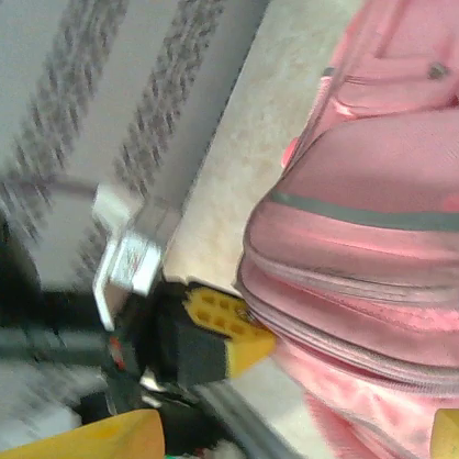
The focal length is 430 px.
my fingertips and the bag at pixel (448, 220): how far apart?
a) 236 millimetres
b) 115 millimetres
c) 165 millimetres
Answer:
c
